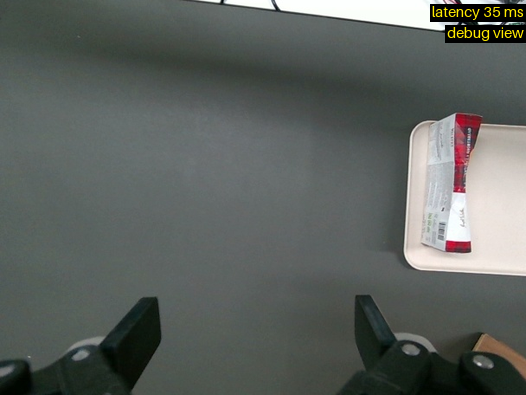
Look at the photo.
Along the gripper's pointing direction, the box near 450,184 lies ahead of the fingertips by 35.5 centimeters.
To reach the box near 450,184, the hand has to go right.
